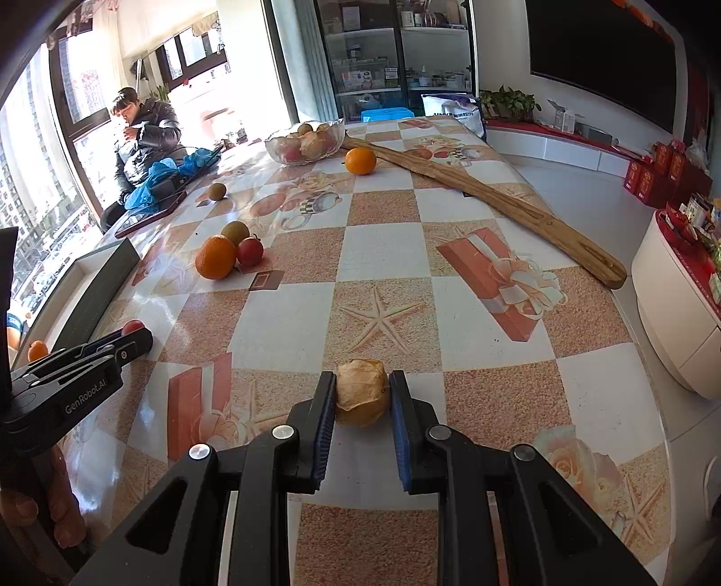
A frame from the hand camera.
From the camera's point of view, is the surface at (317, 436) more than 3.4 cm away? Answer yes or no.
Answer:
yes
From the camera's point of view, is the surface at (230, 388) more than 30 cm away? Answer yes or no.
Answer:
no
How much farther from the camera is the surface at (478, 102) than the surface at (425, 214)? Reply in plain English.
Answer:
Close to 95.5 cm.
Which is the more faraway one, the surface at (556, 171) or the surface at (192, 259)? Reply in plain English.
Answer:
The surface at (556, 171), I'd say.
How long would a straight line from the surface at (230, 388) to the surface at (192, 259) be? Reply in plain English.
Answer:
About 16.3 cm, straight-line.
